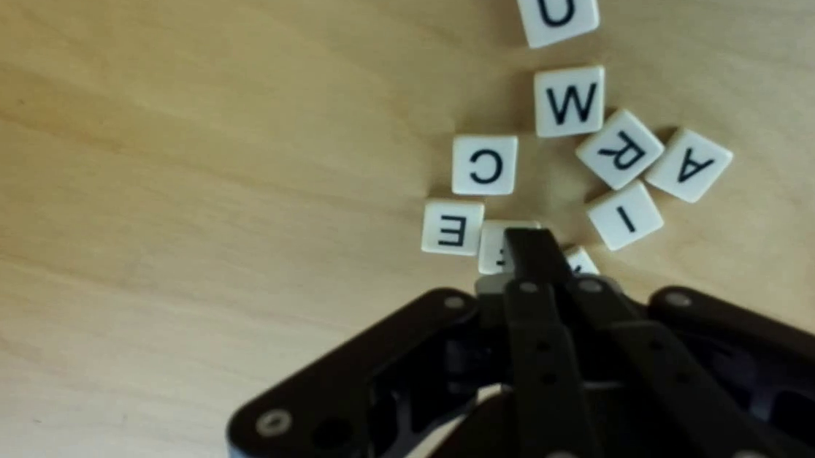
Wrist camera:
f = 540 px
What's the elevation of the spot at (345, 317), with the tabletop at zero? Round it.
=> 0 cm
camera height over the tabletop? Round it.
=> 15 cm
